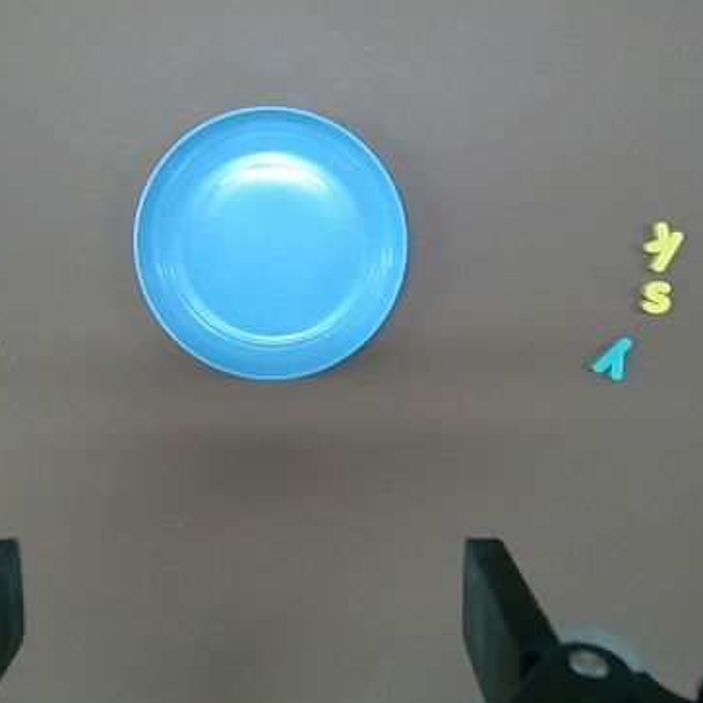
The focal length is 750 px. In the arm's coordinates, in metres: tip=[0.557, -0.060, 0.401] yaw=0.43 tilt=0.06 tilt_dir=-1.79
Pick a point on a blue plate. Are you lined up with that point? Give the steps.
Blue plate: pixel (272, 225)
Going straight down, the gripper lands at: (299, 282)
Gap right in the picture ≈ -0.019 m
Gap up in the picture ≈ 0.042 m
Picture right, in the arm's axes = (cos(yaw), sin(yaw)) = (cos(0.43), sin(0.43)) = (0.909, 0.417)
Picture up, in the arm's axes = (-sin(yaw), cos(yaw)) = (-0.417, 0.909)
Move = gap right × picture right + gap up × picture up = -0.019 × (0.909, 0.417) + 0.042 × (-0.417, 0.909) = (-0.035, 0.030) m
New position = tip + move = (0.557, -0.060) + (-0.035, 0.030) = (0.522, -0.030) m
Distance to move = √((-0.035)² + 0.030²) = 0.046 m
Lined up (within 0.02 m)? 0.046 ≥ 0.02, so no
